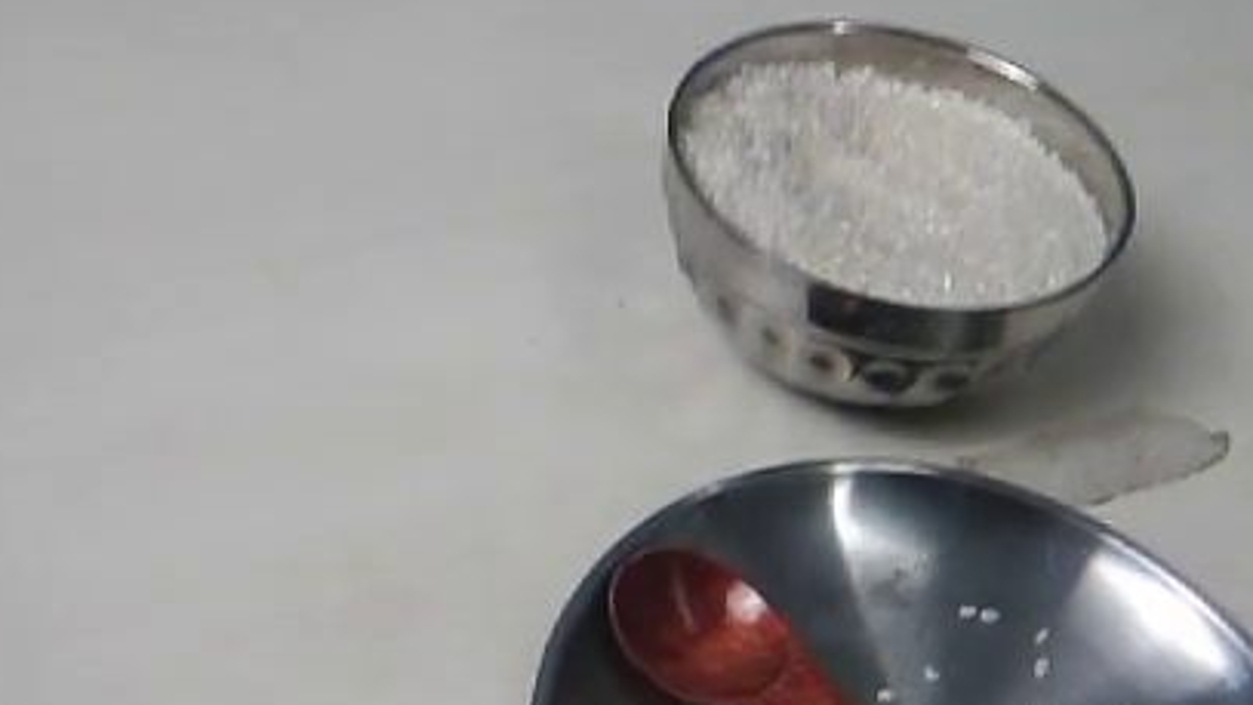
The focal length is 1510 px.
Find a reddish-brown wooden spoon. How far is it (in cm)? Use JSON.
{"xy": [700, 632], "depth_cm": 39.7}
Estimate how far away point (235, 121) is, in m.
0.541
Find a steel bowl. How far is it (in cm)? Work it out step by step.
Position in the image: (835, 343)
Edges: (662, 178), (1117, 260)
Size in the image = √((1117 − 662)² + (260 − 178)²) = 462 px
Actual size ≈ 13.5 cm
Distance from the camera = focal length × actual size ÷ size in the image = 1510 × 13.5 ÷ 462 = 44.1 cm
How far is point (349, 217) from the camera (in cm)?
51.3
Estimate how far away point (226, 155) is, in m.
0.527
